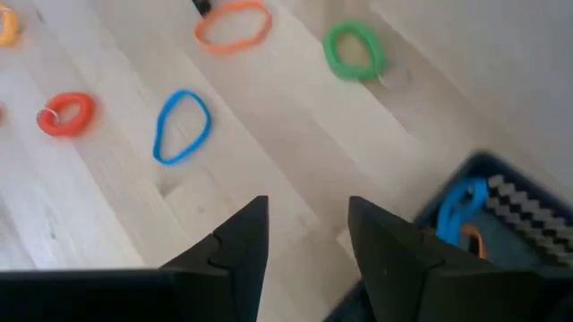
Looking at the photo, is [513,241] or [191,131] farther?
[191,131]

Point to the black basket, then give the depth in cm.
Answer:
(488, 193), 17.8 cm

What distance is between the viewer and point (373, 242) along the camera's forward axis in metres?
0.085

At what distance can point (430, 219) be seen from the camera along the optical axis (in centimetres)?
19.5

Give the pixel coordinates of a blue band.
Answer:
(461, 207)

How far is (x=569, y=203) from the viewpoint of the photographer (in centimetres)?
18.8

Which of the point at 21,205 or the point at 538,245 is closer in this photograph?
the point at 538,245

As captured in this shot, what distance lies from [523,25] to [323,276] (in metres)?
0.234

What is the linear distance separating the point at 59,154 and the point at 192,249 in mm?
295

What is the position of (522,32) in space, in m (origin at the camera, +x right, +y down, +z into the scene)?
(0.172, -0.092, 0.208)

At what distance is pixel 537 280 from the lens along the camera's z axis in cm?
3.8

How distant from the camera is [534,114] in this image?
0.200 metres

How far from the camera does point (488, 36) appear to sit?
0.213 meters

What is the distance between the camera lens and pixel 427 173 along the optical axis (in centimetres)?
20.9

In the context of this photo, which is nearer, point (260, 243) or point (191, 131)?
point (260, 243)

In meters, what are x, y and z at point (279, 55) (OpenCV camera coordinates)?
(-0.005, -0.089, 0.246)

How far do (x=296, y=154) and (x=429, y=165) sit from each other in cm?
9.8

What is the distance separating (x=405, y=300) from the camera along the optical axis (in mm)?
69

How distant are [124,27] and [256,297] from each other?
1.003 feet
